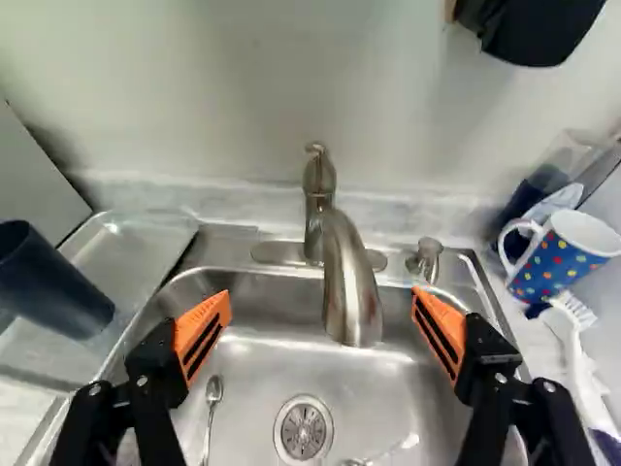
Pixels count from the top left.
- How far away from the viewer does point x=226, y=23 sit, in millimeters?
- 295 millimeters from the camera.
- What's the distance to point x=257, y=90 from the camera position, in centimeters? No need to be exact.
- Its depth is about 35 centimeters.
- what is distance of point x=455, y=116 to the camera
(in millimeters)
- Its depth is about 348 millimeters.
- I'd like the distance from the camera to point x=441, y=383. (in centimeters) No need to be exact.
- Roughly 44 centimeters from the viewpoint.
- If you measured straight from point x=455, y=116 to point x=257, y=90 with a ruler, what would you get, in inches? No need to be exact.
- The distance is about 12 inches.
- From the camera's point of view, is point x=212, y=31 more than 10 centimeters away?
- yes
